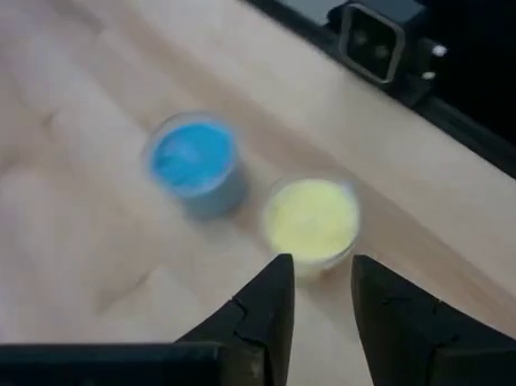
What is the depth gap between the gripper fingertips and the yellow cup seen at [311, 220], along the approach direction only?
7.4 cm
